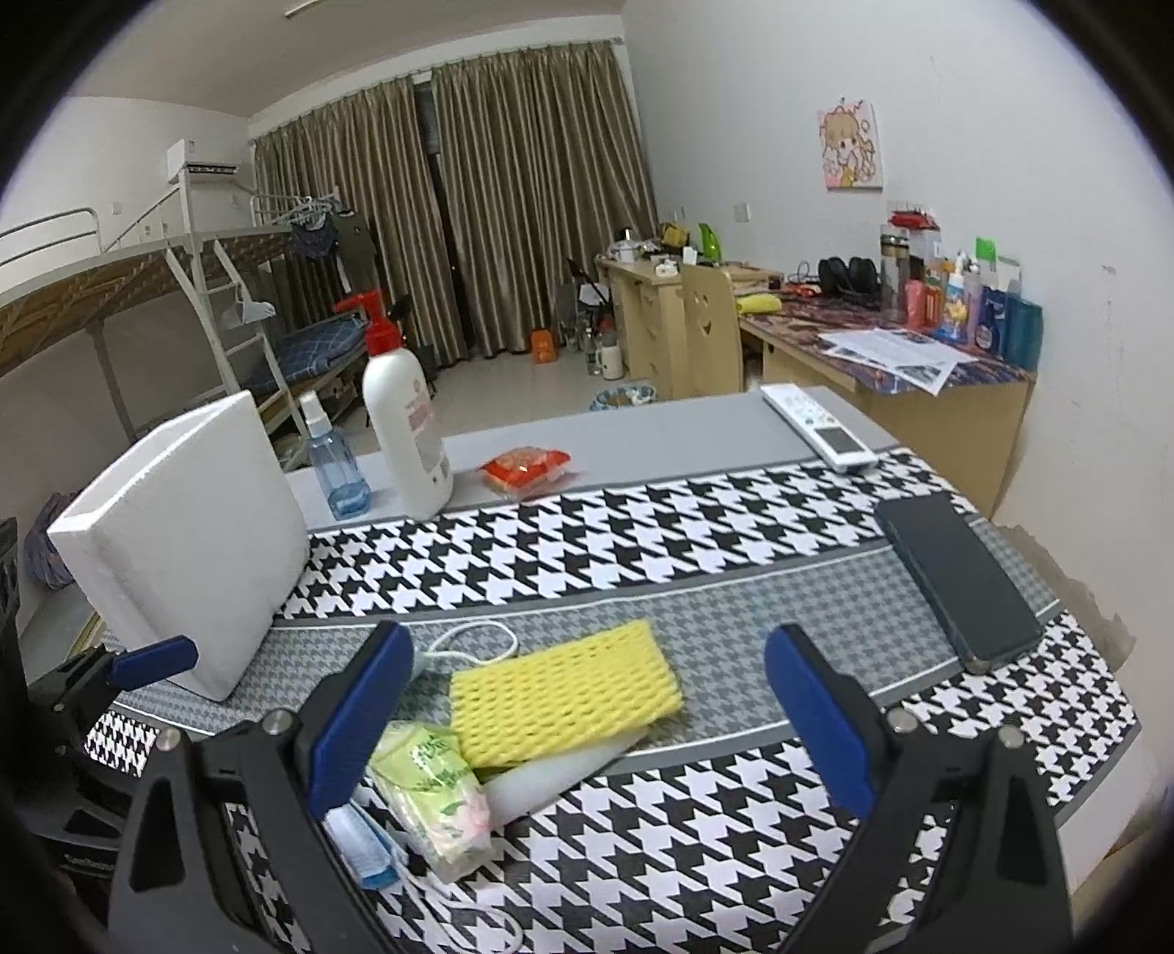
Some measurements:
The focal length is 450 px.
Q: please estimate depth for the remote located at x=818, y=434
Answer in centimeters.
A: about 38.1cm
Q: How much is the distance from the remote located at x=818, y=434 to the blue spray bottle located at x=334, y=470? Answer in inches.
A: about 18.0in
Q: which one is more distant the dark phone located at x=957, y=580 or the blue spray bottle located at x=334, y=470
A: the blue spray bottle
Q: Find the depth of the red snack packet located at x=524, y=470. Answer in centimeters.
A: about 37.7cm
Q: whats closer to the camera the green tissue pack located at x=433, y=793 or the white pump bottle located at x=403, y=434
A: the green tissue pack
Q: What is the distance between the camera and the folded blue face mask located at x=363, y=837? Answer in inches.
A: about 5.3in
